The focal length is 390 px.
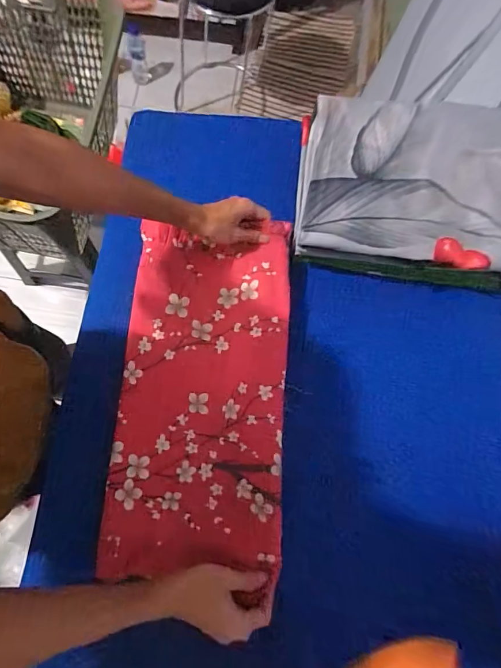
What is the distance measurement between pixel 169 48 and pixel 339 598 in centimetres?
186.8

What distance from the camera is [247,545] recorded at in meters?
0.506

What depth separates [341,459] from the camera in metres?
0.700

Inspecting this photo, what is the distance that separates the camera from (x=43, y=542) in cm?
48.8

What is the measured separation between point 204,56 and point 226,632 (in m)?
1.862

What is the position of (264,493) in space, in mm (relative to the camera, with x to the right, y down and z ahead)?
(6, 203, 517)

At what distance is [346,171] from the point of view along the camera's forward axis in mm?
599

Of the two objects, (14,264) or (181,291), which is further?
(14,264)

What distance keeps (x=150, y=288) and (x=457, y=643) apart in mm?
608

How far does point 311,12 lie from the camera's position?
1679mm

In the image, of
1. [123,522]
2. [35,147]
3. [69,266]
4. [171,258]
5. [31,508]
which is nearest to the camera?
[35,147]

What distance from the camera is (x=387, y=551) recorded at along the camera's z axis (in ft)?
2.066

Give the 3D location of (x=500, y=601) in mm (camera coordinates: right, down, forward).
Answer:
(295, 333, 567)

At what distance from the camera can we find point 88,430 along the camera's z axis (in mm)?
567

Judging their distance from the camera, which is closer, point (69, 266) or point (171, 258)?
point (171, 258)

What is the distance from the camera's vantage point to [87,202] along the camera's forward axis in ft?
1.353

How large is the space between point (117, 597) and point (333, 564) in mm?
356

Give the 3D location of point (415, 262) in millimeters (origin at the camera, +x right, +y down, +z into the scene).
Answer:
(215, -102, 601)

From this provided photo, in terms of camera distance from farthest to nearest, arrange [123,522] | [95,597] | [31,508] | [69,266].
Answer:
[69,266], [31,508], [123,522], [95,597]

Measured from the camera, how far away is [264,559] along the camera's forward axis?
1.631 feet

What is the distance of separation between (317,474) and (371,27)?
5.655ft

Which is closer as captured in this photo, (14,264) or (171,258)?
(171,258)

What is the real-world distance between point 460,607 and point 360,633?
131mm
